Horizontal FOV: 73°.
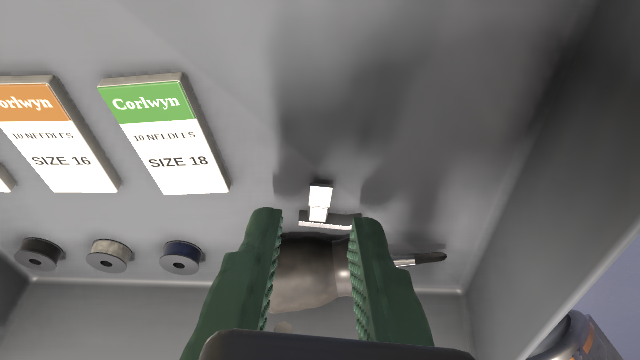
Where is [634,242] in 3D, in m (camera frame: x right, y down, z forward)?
(0.955, 0.190, 1.306)

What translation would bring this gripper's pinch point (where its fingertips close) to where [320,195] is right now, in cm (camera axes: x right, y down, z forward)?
(0.2, -1.4, 1.5)

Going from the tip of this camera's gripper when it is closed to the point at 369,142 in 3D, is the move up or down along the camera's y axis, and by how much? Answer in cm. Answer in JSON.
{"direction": "up", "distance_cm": 3.5}

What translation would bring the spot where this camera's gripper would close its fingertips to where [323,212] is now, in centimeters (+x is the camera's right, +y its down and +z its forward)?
(0.3, -0.6, 2.3)

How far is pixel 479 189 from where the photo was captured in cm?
18.3

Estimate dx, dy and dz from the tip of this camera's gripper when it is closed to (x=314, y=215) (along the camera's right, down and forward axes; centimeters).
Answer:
(-0.1, -0.4, 2.5)

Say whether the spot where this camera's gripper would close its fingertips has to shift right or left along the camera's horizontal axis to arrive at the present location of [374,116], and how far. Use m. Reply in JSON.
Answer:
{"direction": "right", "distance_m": 0.021}

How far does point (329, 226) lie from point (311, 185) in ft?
0.090

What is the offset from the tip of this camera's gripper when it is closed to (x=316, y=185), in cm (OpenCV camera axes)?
(0.0, -1.8, 1.2)

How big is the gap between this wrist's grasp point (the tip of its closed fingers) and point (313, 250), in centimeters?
3.7

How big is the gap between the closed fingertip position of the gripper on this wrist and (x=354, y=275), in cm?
2.9

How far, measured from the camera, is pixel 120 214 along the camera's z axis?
8.31 inches

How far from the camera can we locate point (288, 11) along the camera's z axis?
0.127 metres

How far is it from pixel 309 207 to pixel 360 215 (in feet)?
0.084

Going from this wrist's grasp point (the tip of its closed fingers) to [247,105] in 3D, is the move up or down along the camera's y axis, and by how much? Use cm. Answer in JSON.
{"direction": "up", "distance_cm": 4.7}

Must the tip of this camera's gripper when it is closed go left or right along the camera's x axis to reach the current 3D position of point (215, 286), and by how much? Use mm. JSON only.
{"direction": "left", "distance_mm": 25}

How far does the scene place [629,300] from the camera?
158.1 centimetres

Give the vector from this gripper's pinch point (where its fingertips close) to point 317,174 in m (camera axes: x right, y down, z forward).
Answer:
(0.001, -0.023, 0.014)

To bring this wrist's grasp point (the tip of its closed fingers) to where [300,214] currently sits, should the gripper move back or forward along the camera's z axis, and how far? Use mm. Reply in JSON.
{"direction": "forward", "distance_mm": 31}
